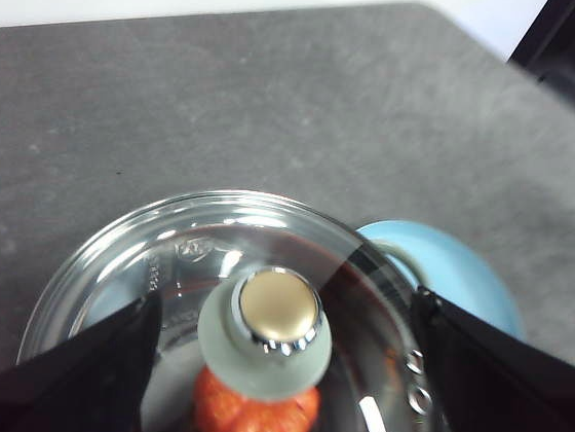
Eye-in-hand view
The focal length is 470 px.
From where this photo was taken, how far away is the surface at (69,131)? 51.9 centimeters
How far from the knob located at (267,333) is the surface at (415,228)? 35.8 centimeters
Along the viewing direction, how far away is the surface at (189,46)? 67.8 centimeters
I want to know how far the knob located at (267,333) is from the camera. 21.8 centimeters
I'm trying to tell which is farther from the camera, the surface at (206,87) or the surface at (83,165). the surface at (206,87)
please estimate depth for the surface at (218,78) 64.9 centimeters
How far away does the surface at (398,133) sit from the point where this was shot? 67.8 centimeters
